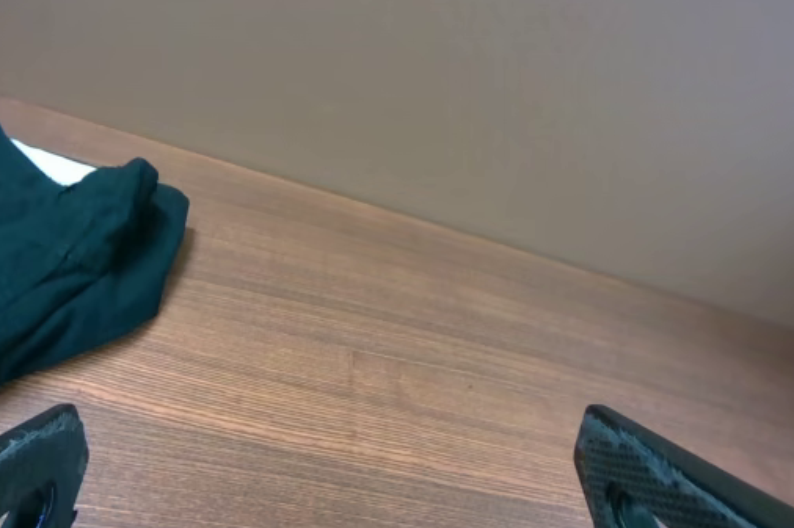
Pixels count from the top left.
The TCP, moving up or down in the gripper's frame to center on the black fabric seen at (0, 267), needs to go 6.8 centimetres down.
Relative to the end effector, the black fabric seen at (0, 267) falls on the left.
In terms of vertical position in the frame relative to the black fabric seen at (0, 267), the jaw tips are further down.
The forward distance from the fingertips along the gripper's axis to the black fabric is 19.5 centimetres.
